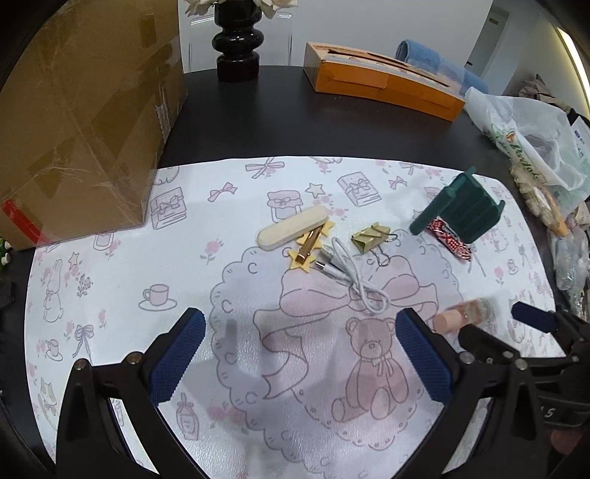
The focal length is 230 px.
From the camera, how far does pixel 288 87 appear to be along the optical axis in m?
0.321

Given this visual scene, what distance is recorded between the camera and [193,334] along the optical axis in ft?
0.316

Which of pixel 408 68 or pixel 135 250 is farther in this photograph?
pixel 408 68

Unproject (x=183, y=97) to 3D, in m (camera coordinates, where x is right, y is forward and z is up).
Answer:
(-0.182, 0.262, 0.227)

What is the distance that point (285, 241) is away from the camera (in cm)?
18.0

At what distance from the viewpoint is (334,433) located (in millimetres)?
119

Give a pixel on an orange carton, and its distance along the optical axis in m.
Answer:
(383, 79), 0.297 m

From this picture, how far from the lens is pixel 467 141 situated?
0.348m

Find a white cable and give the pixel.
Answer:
(350, 272)

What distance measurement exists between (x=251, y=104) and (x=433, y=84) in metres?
0.356

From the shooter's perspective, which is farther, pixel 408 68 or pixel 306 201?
pixel 408 68

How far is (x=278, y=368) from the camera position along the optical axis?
0.140 m

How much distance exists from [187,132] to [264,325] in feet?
0.821

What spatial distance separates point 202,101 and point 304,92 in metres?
0.166

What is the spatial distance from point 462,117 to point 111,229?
0.744m

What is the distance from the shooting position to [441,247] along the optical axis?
0.205 metres

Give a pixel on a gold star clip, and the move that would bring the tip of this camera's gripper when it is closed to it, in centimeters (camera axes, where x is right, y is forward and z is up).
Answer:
(309, 247), offset (0.8, 4.8, 3.2)

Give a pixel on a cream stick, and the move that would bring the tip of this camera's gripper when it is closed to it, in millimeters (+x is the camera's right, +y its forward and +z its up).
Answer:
(292, 227), offset (-6, 48, 47)

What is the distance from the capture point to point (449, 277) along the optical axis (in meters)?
0.190

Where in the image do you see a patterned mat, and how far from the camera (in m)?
(110,294), 0.140 m

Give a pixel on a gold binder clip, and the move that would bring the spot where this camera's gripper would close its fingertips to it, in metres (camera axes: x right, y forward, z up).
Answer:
[370, 235], offset (0.059, 0.053, 0.041)

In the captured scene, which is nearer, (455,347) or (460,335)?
(460,335)

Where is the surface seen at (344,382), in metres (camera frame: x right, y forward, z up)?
(0.032, 0.139, -0.101)
